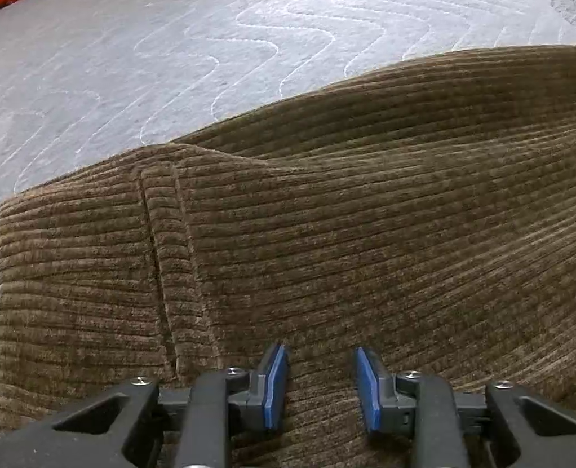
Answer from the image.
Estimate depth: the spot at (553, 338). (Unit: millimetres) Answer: 138
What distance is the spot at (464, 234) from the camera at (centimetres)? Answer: 15.9
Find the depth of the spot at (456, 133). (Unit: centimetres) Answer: 18.2
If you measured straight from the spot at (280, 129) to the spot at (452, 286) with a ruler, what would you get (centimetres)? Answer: 9.4
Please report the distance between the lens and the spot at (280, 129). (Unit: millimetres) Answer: 176
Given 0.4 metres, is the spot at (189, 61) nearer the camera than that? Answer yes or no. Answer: yes
